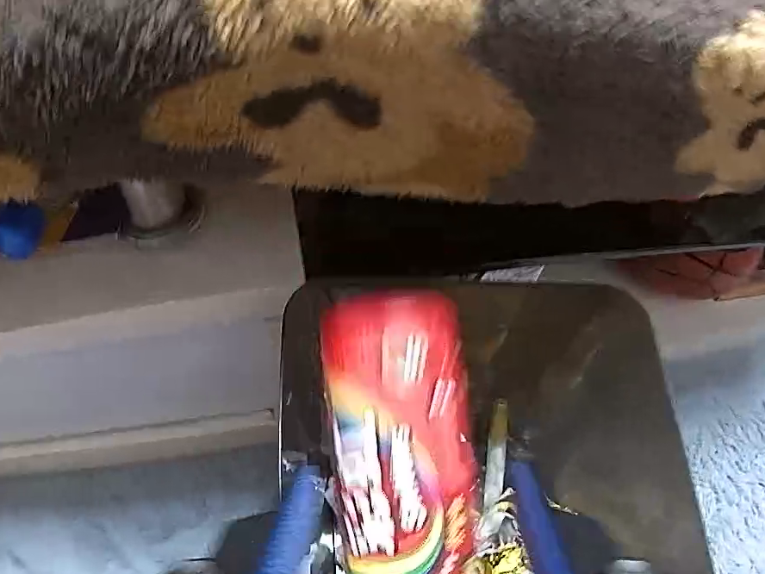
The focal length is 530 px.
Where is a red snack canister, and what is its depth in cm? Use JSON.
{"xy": [389, 350], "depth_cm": 11.5}
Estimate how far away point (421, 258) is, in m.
0.292
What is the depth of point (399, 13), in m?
0.123
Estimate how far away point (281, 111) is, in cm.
14.1
